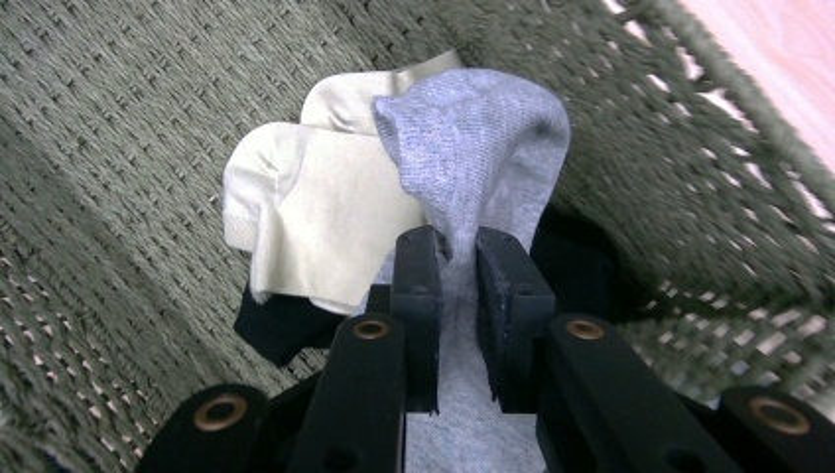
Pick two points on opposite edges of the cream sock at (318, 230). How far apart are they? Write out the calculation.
Real size ~ 7.7 cm
Edge pixels: (308, 296), (333, 132)
Apparent size = sqrt((333 - 308)**2 + (296 - 132)**2) = 166 px
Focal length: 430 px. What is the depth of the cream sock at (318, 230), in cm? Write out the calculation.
Depth = focal length * real size / apparent size = 430 * 7.7 / 166 = 19.9 cm
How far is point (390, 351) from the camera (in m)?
0.065
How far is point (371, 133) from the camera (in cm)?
20.0
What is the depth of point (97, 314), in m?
0.232
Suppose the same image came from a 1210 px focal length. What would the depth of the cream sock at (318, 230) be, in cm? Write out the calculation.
Depth = focal length * real size / apparent size = 1210 * 7.7 / 166 = 56.1 cm
